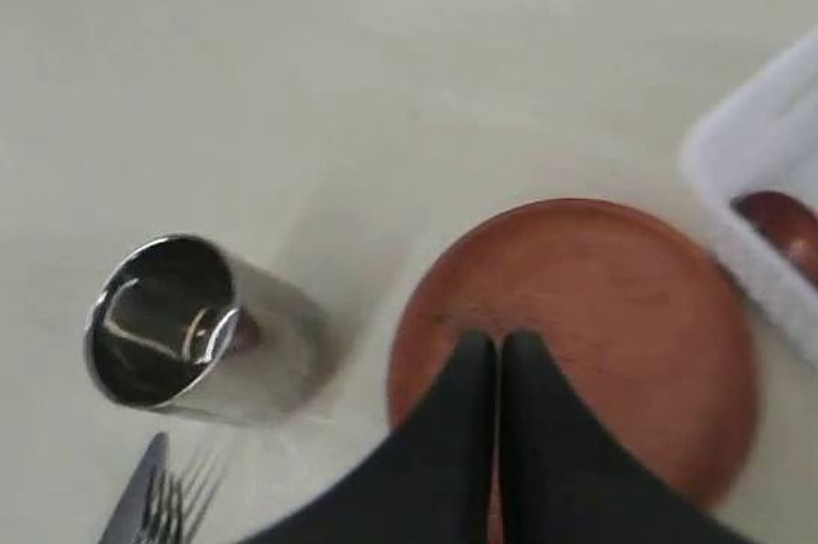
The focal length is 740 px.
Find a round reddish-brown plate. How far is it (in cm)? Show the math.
Pixel: (598, 322)
Edges: (413, 291), (758, 380)
Size in pixels = √((758 - 413)² + (380 - 291)²) = 356 px
Physical size ≈ 14.9 cm
Distance = focal length · physical size / size in pixels = 740 · 14.9 / 356 = 31.0 cm
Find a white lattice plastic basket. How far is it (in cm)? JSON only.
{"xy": [793, 81], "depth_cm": 28.2}
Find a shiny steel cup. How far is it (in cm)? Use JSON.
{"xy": [196, 328], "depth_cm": 33.4}
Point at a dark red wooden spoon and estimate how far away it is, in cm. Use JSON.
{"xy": [796, 235], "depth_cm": 29.0}
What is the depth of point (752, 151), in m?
0.295
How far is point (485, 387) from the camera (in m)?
0.097
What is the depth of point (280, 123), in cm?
40.4
